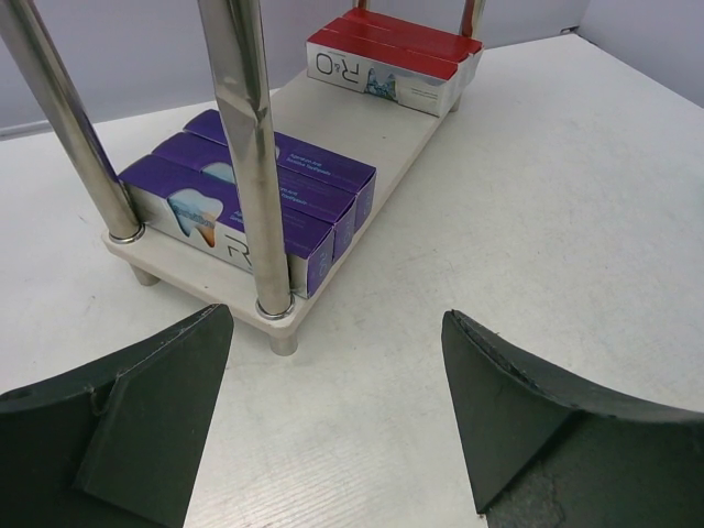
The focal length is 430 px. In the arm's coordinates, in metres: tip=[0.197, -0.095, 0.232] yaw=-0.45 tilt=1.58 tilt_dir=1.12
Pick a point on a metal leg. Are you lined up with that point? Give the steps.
Metal leg: at (25, 35)
Going straight down, the gripper lands at: (330, 483)
Offset right in the image ~ -0.183 m
Offset up in the image ~ 0.172 m
Image right, in the arm's axes = (cos(yaw), sin(yaw)) = (cos(-0.45), sin(-0.45)) = (0.900, -0.435)
Image up, in the arm's axes = (-sin(yaw), cos(yaw)) = (0.435, 0.900)
Move = offset right * image right + offset up * image up = -0.183 * (0.900, -0.435) + 0.172 * (0.435, 0.900) = (-0.090, 0.234) m
Goal = tip + move = (0.197, -0.095) + (-0.090, 0.234) = (0.107, 0.139) m
Length of the move = sqrt((-0.090)**2 + 0.234**2) = 0.251 m
Lined up (within 0.02 m)? 0.251 >= 0.02, so no
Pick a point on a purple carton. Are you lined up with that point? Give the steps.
Purple carton: at (194, 208)
Going straight down, the gripper lands at: (330, 483)
Offset right in the image ~ -0.115 m
Offset up in the image ~ 0.167 m
Image right, in the arm's axes = (cos(yaw), sin(yaw)) = (cos(-0.45), sin(-0.45)) = (0.900, -0.435)
Image up, in the arm's axes = (-sin(yaw), cos(yaw)) = (0.435, 0.900)
Move = offset right * image right + offset up * image up = -0.115 * (0.900, -0.435) + 0.167 * (0.435, 0.900) = (-0.031, 0.200) m
Goal = tip + move = (0.197, -0.095) + (-0.031, 0.200) = (0.166, 0.105) m
Length of the move = sqrt((-0.031)**2 + 0.200**2) = 0.202 m
Lined up (within 0.02 m)? 0.202 >= 0.02, so no
